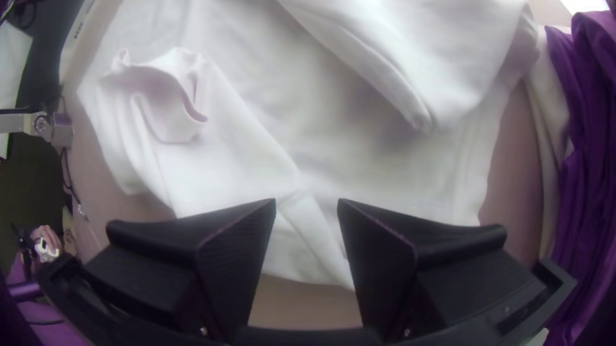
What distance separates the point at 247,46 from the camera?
0.170 meters

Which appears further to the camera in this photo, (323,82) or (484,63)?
(323,82)

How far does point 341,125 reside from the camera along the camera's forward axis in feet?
0.500

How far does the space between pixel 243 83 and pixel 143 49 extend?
186 mm

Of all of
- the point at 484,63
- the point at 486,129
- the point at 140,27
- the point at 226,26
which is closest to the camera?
the point at 484,63

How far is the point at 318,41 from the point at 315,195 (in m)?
0.115

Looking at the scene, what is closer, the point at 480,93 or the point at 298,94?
the point at 480,93

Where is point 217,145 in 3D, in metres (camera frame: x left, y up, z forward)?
(0.066, 0.001, 0.150)

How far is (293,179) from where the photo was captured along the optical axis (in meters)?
0.142

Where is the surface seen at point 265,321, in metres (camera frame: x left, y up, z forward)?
(0.043, -0.173, 0.163)

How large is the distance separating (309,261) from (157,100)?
16.7 centimetres

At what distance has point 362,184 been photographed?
14.9 cm

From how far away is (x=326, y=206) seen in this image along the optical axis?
152mm

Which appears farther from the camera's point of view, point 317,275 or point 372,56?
point 317,275

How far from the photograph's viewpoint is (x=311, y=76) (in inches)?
6.18

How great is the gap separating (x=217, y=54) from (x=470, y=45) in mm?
197

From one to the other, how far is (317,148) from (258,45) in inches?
3.94

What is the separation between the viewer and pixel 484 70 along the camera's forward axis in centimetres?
8.9

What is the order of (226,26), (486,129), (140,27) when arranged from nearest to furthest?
(486,129) < (226,26) < (140,27)

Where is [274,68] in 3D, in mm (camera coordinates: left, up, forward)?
(27, 61, 164)

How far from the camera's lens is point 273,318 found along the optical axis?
0.530 ft

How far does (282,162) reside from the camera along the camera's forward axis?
14.5 centimetres
